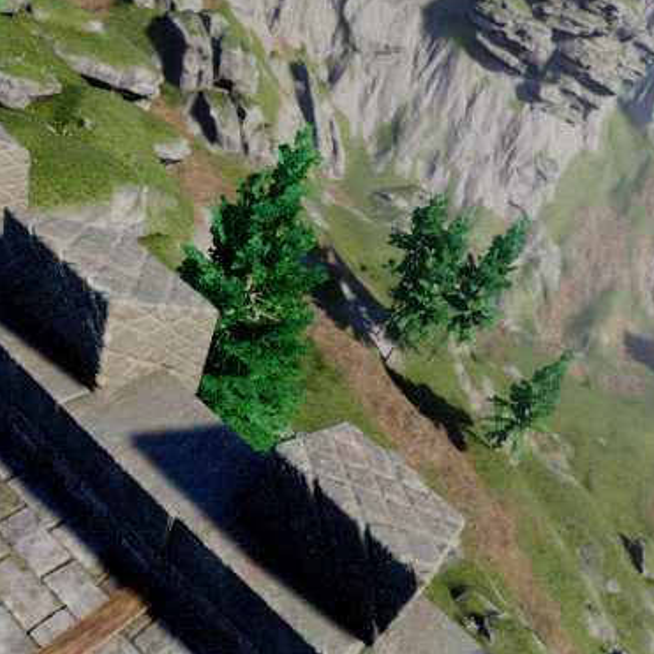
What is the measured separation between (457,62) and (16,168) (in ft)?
266

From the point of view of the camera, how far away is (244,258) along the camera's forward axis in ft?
45.1

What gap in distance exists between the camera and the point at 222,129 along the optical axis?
4735 centimetres

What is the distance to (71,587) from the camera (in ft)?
15.4

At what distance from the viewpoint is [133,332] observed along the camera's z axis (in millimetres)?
4763

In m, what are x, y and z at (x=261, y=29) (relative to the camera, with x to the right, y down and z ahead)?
(-7.09, -34.41, 68.09)

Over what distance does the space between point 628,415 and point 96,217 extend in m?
63.9

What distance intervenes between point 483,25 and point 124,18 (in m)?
46.7

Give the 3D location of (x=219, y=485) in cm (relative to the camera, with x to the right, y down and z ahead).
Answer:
(-83, 128, 459)

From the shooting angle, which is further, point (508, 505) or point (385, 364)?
point (385, 364)

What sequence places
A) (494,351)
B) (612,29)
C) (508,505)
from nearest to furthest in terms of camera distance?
(508,505) < (494,351) < (612,29)

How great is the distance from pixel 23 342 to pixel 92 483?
4.43ft

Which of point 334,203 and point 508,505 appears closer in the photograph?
point 508,505

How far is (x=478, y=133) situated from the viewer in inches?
3102

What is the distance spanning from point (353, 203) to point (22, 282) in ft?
228

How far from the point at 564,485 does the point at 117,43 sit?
4698 centimetres

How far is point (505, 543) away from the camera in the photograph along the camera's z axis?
3469 cm

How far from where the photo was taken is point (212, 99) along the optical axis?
47.6 metres

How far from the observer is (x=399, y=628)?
13.4 ft

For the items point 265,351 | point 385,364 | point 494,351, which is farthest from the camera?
point 494,351

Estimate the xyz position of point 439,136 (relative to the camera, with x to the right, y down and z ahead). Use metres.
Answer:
(16.07, -26.38, 78.19)

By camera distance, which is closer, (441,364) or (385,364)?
(385,364)

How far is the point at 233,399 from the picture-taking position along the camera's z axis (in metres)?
16.7
